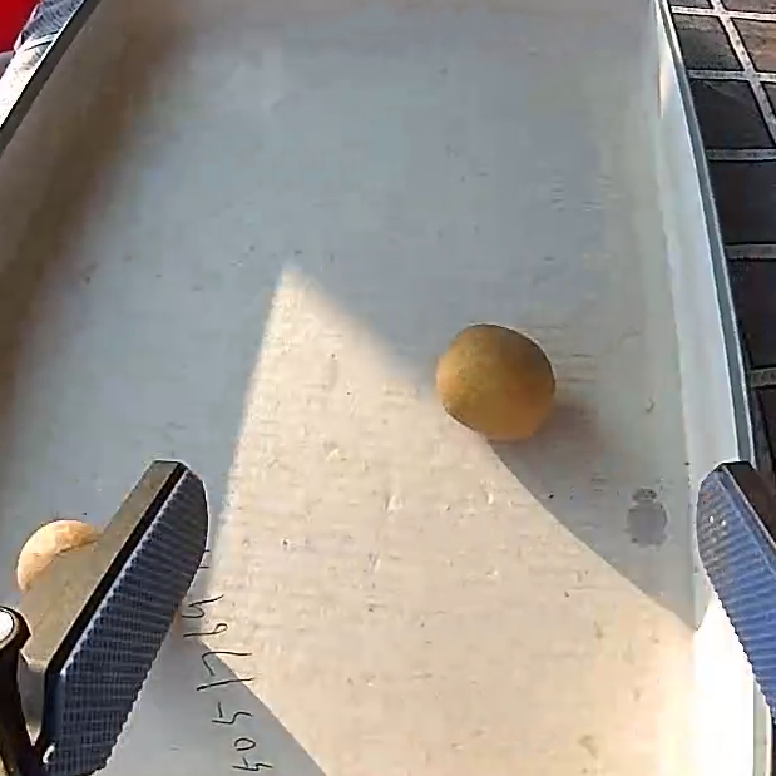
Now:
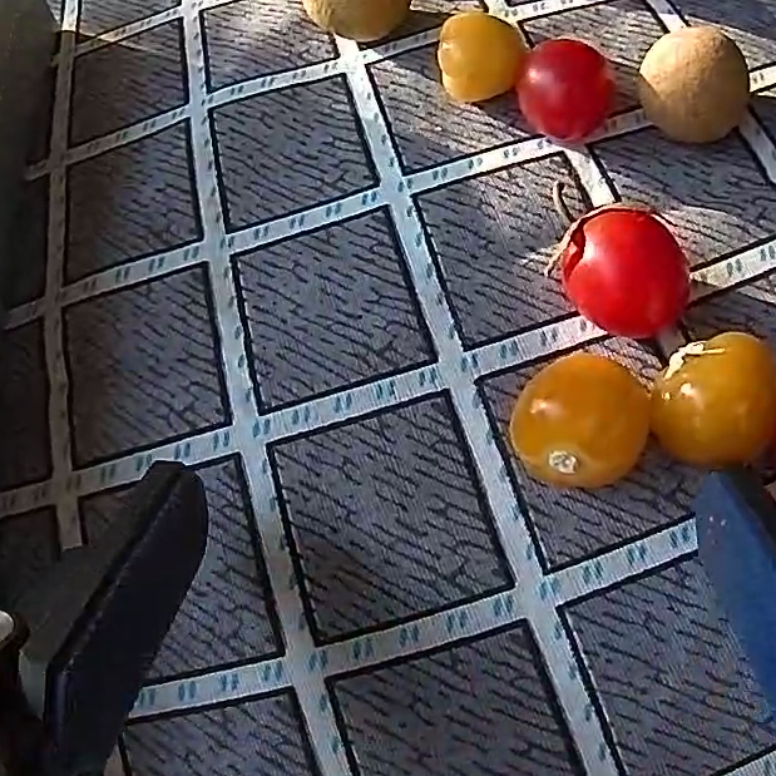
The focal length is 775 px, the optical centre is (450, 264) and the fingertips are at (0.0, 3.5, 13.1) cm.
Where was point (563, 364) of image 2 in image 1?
out of view
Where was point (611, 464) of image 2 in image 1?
out of view
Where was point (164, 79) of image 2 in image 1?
[751, 123]
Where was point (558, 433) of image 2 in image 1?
out of view
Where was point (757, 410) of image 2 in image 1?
out of view
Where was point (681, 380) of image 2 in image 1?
out of view
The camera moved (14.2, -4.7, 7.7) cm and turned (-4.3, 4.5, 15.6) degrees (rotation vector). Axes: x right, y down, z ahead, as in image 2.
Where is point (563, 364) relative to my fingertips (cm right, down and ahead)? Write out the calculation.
In image 1: out of view, so can't triangulate
Depth ≈ 12.3 cm
Right of the camera = (x - centre x) × depth / focal length = (563 - 450) × 12.3 / 775 = 1.8 cm
Down from the camera = (y - centre y) × depth / focal length = (364 - 264) × 12.3 / 775 = 1.6 cm
Offset = (right, down, depth) - fingertips = (1.8, 1.6, 12.3) - (0.0, 3.5, 13.1) = (1.8, -1.9, -0.8) cm
Between the fingers? no
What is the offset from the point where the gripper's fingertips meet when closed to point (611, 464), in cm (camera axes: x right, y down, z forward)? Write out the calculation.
In image 1: out of view, so can't triangulate
Depth ≈ 11.5 cm
Right of the camera ≈ 2.5 cm
Down from the camera ≈ 3.1 cm
Offset = (right, down, depth) - fingertips = (2.5, 3.1, 11.5) - (0.0, 3.5, 13.1) = (2.5, -0.4, -1.6) cm
Between the fingers? maybe
